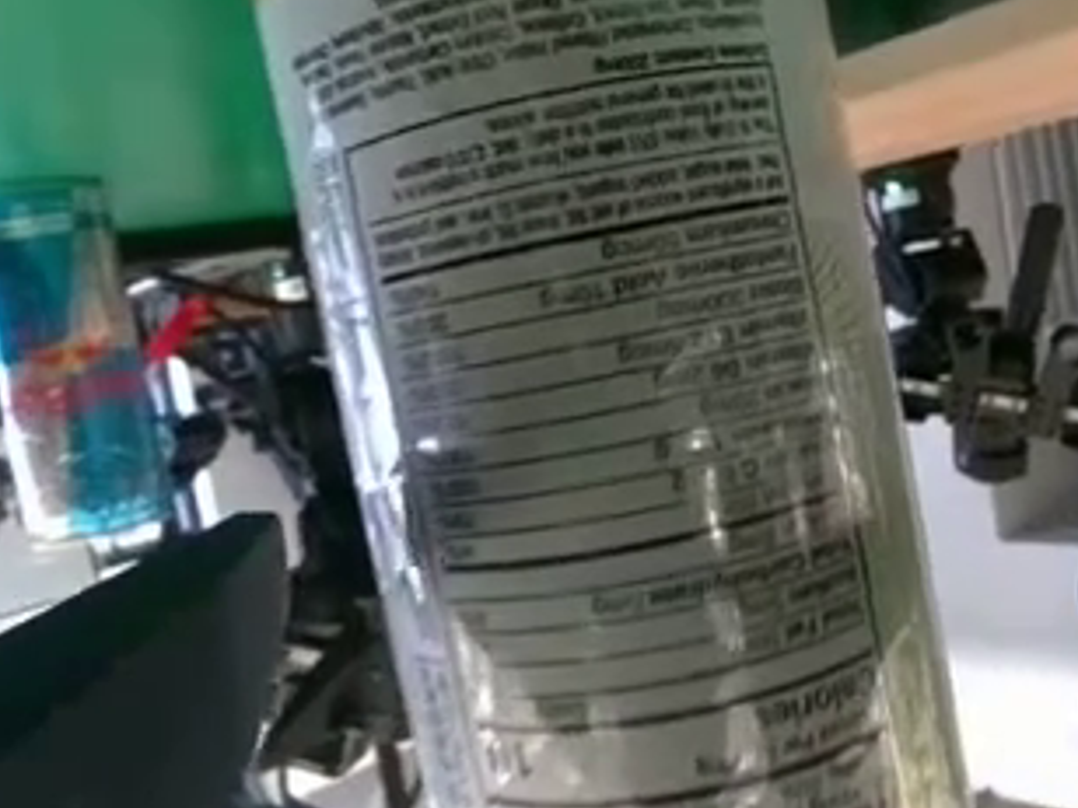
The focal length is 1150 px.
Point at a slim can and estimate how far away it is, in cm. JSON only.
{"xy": [579, 456], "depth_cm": 9.8}
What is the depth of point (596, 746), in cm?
10.0
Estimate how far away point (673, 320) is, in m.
0.098
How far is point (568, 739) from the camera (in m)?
0.100
